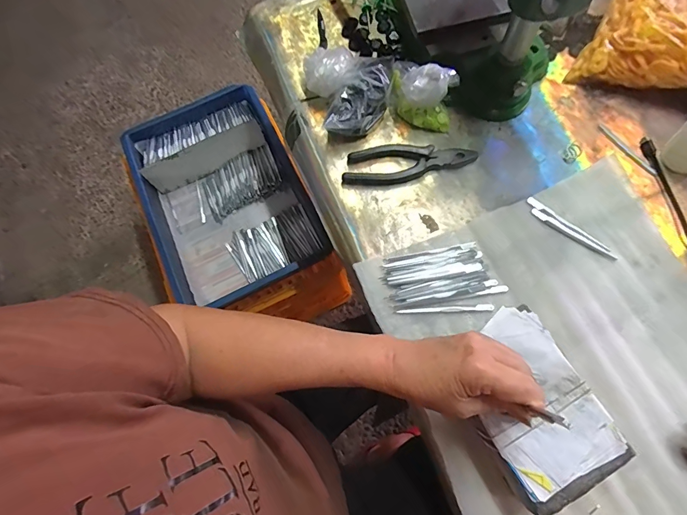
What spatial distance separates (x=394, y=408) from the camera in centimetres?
54.1

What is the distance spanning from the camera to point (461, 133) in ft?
1.66

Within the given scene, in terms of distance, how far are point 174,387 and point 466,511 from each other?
0.29 meters

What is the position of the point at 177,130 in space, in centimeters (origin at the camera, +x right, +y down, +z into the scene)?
(-34.8, -26.6, 81.0)

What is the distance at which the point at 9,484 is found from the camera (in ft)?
0.51

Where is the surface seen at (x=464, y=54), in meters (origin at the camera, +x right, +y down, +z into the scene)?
(0.156, -0.262, 0.499)

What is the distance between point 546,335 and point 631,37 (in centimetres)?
38.9

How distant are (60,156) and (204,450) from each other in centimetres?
130.0

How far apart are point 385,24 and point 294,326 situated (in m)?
0.47

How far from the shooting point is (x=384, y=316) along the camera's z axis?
1.421 feet

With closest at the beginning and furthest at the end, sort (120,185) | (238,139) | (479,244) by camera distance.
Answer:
(479,244) < (238,139) < (120,185)

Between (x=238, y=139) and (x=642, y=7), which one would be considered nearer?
(x=642, y=7)

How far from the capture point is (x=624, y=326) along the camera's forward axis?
1.357ft

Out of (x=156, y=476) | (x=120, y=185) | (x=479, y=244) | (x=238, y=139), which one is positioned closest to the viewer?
(x=156, y=476)

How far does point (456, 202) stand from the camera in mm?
480

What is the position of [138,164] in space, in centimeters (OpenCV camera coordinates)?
(-43.2, -19.5, 81.4)

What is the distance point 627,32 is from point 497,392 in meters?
0.48

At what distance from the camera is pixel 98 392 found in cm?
21.7

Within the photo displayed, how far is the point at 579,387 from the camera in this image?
347mm

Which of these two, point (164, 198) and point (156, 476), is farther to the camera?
point (164, 198)

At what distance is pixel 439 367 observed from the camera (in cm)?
29.3

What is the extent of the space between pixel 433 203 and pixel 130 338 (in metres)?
0.36

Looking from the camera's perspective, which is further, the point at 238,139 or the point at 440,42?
the point at 238,139
